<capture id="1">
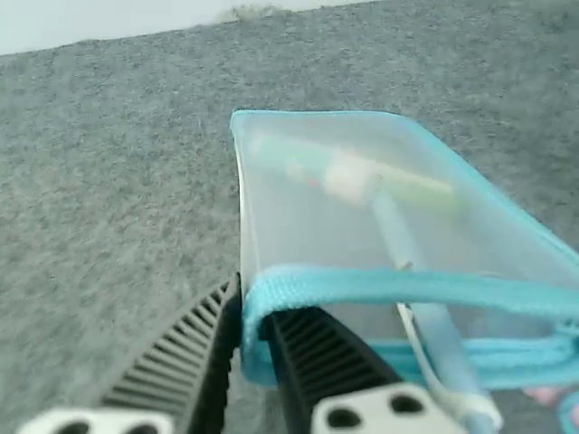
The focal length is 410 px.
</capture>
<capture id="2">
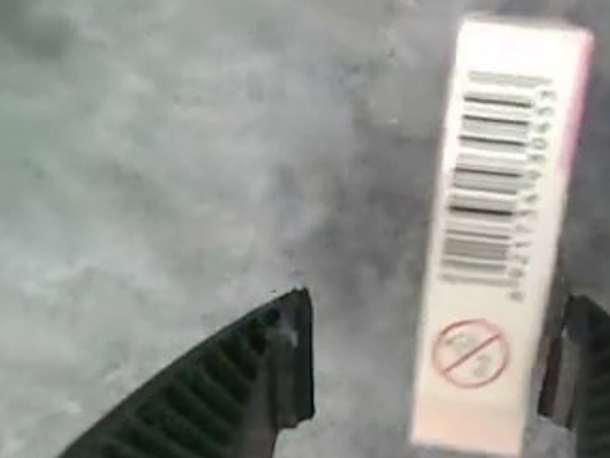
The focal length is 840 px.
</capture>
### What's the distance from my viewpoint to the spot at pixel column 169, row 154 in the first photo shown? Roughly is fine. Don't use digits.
two hundred sixty-two millimetres

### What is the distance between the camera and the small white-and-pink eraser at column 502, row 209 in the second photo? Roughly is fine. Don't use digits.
one hundred nine millimetres

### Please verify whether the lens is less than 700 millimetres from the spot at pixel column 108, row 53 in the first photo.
yes

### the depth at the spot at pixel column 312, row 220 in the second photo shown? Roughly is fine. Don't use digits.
one hundred twenty-five millimetres

